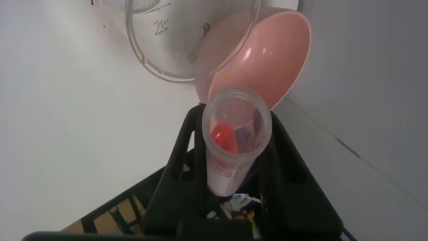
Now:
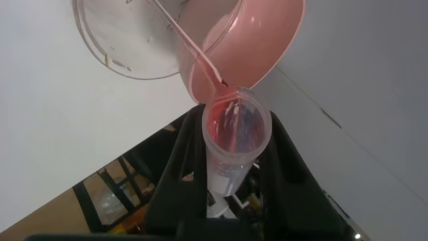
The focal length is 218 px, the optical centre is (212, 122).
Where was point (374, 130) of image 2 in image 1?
[397, 157]
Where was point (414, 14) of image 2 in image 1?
[415, 38]
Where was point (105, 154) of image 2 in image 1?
[121, 179]
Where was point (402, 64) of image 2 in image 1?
[413, 86]
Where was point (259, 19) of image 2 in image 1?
[270, 49]
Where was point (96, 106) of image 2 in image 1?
[119, 127]
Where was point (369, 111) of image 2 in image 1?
[388, 137]
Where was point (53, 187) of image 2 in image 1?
[67, 210]
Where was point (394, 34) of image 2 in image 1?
[399, 58]
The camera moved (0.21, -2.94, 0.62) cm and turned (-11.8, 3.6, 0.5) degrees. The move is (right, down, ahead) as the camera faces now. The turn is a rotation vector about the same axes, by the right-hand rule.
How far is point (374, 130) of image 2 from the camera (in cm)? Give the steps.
Same point in image 1: (397, 157)
Lens distortion: small
Corrected for the turn = (397, 157) rotated by (11.8, -3.6, -0.5) degrees = (373, 110)
Parallax in y = 110 - 130 = -20 px
Pixels from centre = 110 - 122 = -12 px
Depth = (focal length · move down - pixels from centre · move ahead) / parallax = (218 · (-2.94) - (-12) · 0.62) / (-20) = (-640.92 - (-7.44)) / (-20) = -633.48 / (-20) = 31.7 cm
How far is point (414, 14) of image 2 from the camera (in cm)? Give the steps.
Same point in image 1: (415, 38)
Lens distortion: small
Corrected for the turn = (415, 38) rotated by (11.8, -3.6, -0.5) degrees = (409, -14)
Parallax in y = -14 - 14 = -28 px
Pixels from centre = -14 - 122 = -136 px
Depth = (focal length · move down - pixels from centre · move ahead) / parallax = (218 · (-2.94) - (-136) · 0.62) / (-28) = (-640.92 - (-84.32)) / (-28) = -556.6 / (-28) = 19.9 cm
